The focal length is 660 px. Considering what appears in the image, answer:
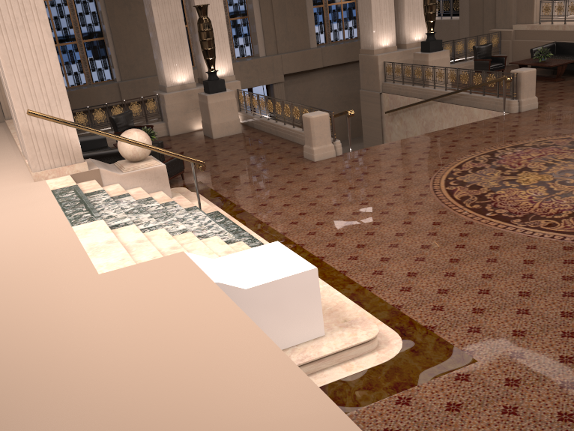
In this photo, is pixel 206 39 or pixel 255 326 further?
pixel 206 39

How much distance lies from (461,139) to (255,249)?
7445 millimetres

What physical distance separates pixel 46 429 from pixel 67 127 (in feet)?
20.7

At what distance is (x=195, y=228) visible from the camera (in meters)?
8.06

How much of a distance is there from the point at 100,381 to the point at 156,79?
1937cm

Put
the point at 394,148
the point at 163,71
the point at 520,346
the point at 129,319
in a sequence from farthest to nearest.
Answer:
the point at 163,71 → the point at 394,148 → the point at 520,346 → the point at 129,319

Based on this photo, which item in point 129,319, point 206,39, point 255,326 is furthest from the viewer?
point 206,39

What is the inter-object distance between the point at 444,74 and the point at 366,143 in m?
3.08

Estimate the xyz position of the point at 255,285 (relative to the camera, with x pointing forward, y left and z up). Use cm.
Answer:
(541, 26, -58)

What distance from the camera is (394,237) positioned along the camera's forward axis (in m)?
8.25

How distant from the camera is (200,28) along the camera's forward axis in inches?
581

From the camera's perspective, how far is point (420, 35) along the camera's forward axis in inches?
737

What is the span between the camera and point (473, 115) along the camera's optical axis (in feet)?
49.3

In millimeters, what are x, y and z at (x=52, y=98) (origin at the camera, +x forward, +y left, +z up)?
(8990, 3123, 1541)

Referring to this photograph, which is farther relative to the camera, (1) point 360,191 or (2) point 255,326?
(1) point 360,191

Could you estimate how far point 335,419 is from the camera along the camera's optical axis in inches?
132

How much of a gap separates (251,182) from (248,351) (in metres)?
7.44

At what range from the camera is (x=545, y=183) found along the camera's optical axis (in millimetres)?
9539

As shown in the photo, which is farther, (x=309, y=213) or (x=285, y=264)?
(x=309, y=213)

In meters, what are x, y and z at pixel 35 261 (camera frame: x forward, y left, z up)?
(6.13, 2.34, -0.43)

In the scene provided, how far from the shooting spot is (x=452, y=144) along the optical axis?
12199 millimetres

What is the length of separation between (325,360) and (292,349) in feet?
1.01

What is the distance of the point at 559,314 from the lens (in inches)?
235
